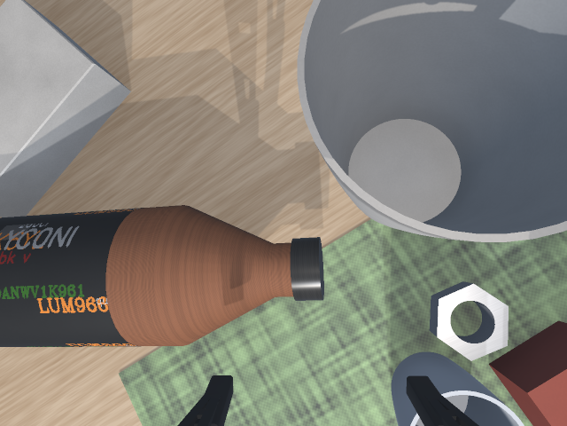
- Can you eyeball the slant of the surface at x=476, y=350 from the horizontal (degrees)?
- ~0 degrees
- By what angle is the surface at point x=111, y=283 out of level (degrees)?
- ~3 degrees
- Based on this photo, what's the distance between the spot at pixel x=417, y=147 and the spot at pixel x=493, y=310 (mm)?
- ~92 mm
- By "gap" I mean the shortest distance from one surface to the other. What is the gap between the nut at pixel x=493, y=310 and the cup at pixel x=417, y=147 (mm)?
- ~34 mm
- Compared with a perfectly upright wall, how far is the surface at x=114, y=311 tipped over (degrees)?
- ~67 degrees
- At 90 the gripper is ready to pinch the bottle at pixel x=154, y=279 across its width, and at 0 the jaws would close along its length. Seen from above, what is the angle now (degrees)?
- ~2 degrees
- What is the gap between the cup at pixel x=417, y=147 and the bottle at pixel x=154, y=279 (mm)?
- ~23 mm
